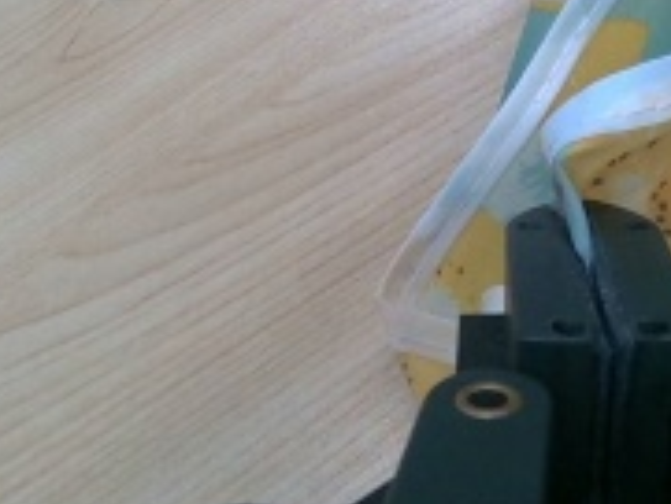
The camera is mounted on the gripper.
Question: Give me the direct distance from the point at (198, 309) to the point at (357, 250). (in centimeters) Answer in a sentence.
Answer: The distance from the point at (198, 309) to the point at (357, 250) is 3.3 cm.

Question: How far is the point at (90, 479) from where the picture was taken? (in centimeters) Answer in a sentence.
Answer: The camera sees the point at (90, 479) at a depth of 15.5 cm.

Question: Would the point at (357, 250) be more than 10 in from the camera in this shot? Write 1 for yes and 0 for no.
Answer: 0

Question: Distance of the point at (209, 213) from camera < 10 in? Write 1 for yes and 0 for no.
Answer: 1

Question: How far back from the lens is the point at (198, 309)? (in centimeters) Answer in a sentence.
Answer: From the lens, the point at (198, 309) is about 16.6 cm away.

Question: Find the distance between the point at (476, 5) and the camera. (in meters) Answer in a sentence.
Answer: The distance from the camera to the point at (476, 5) is 0.186 m.

